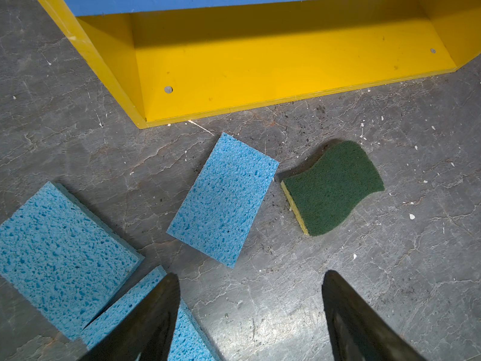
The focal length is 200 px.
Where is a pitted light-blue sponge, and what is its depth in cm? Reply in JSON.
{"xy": [213, 220], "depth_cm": 21.2}
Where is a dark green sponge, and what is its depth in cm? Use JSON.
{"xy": [323, 192], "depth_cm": 22.8}
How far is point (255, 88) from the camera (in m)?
0.269
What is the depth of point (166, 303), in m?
0.083
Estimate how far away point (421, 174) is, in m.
0.282
